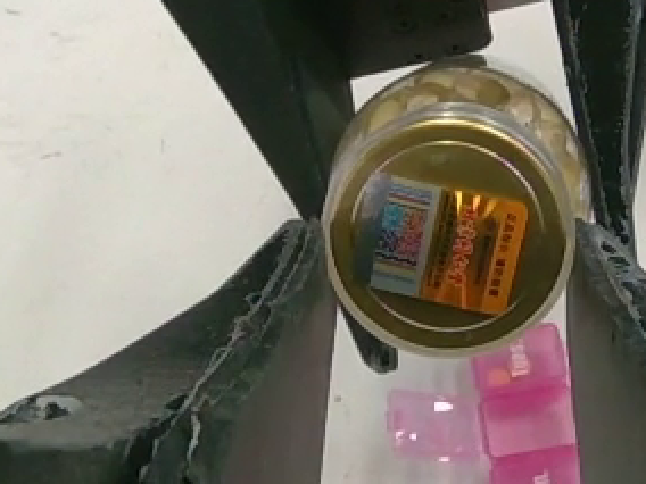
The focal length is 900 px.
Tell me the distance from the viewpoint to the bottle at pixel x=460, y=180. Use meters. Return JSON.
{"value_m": 0.137}
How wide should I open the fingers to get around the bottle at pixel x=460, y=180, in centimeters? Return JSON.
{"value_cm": 3.9}
